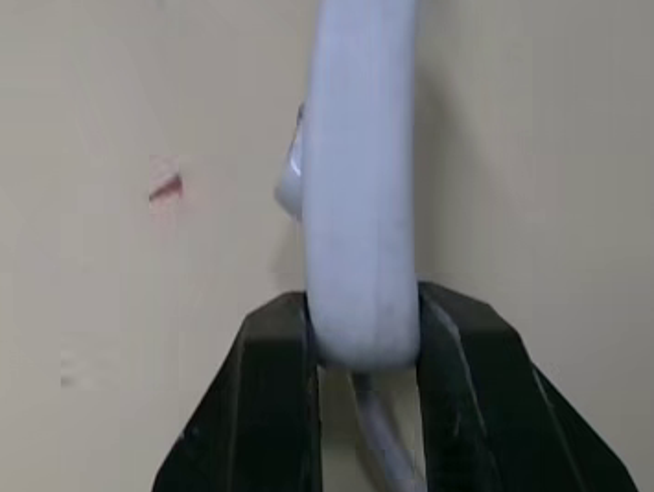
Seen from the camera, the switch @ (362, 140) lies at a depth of 9 cm.
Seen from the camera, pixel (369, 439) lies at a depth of 10 cm.
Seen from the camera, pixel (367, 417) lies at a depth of 10 cm.
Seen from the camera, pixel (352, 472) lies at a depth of 10 cm.
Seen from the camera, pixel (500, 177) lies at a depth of 12 cm.
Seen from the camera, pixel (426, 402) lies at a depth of 8 cm.
